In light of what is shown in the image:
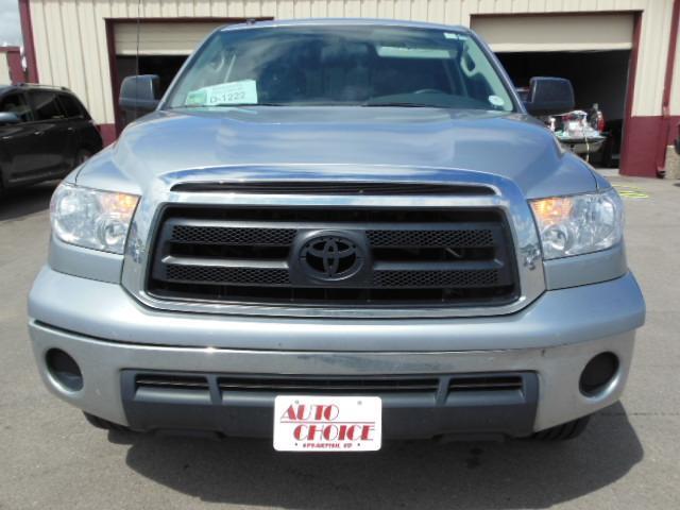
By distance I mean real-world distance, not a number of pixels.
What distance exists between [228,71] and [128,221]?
1.55 meters

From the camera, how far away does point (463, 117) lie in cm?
268

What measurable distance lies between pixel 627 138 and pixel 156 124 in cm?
1185

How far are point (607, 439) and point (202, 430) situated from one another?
178 centimetres

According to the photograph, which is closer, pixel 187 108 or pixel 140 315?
pixel 140 315

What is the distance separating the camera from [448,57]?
347 centimetres

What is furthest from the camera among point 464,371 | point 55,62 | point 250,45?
point 55,62

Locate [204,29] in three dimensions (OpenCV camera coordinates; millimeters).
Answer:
(-2524, -4207, 11914)

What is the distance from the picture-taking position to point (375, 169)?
1963 mm

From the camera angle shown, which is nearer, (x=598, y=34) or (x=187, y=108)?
(x=187, y=108)

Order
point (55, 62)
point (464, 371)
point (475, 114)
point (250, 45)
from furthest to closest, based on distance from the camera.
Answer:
point (55, 62)
point (250, 45)
point (475, 114)
point (464, 371)

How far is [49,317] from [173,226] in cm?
52

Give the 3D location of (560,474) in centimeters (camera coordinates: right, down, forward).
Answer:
(87, 87, 253)

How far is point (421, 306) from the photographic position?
78.3 inches

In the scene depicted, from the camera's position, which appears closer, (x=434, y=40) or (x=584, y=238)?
(x=584, y=238)

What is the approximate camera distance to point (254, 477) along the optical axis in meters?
2.49

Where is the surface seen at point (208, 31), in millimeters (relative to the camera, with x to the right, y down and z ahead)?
(-2447, -4170, 11922)

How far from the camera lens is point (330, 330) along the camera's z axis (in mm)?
1913

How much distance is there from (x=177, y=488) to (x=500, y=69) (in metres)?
2.57

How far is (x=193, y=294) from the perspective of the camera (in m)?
2.03

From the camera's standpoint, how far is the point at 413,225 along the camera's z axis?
1.97 metres

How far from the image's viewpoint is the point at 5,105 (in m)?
8.62

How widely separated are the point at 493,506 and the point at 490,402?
58cm
